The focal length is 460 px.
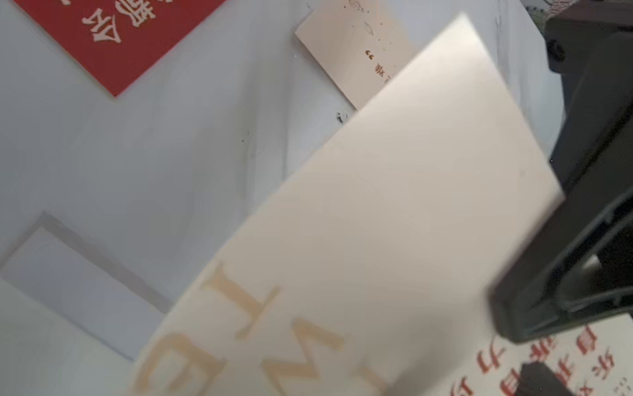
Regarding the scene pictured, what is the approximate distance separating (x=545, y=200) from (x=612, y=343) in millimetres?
51

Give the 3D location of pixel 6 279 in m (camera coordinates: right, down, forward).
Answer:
(-0.097, 0.023, 0.159)

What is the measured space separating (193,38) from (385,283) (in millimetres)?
175

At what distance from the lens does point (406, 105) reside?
0.072m

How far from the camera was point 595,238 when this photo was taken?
8.8cm

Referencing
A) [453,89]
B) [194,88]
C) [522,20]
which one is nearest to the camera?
[453,89]

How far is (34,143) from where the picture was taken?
0.171 meters

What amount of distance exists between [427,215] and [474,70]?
25mm

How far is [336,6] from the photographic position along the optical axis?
0.926 feet

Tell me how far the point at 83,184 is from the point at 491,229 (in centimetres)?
15.1

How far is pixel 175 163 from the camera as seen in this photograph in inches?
7.88

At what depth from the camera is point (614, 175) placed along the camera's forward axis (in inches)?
3.48

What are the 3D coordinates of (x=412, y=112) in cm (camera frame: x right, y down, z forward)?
(1.6, -1.3, 7.2)

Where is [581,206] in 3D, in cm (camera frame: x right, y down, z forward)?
(5.4, 0.1, 8.9)

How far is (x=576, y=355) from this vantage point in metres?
0.111

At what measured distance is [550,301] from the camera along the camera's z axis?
9.0 centimetres

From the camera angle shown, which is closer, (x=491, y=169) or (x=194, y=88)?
(x=491, y=169)

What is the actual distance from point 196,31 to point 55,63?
0.063m

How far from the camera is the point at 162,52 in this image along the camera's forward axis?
206 mm

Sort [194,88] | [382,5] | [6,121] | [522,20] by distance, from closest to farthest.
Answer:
[6,121]
[194,88]
[382,5]
[522,20]

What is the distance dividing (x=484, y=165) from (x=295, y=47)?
0.642 ft

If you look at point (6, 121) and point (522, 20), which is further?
point (522, 20)
